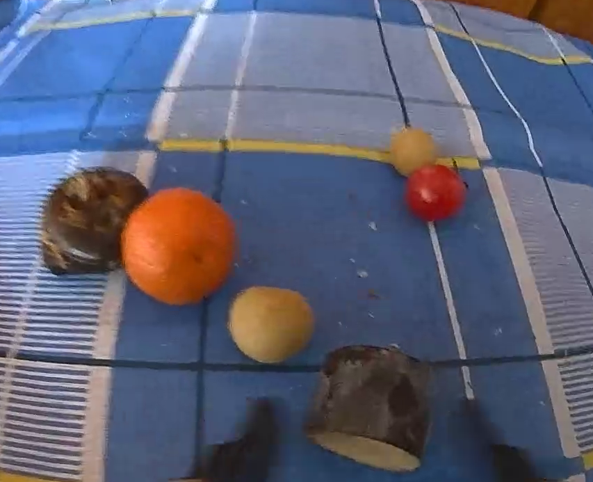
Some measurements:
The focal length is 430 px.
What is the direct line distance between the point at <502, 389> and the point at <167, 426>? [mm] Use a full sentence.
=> The distance separating the point at <502, 389> and the point at <167, 426> is roughly 121 millimeters.
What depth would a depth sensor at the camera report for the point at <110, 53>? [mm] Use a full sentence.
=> In camera coordinates, the point at <110, 53> has a depth of 252 millimeters.
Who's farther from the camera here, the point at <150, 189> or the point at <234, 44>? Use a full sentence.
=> Of the two, the point at <150, 189> and the point at <234, 44>, the farther is the point at <234, 44>.
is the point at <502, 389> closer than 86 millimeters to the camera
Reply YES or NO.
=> NO.
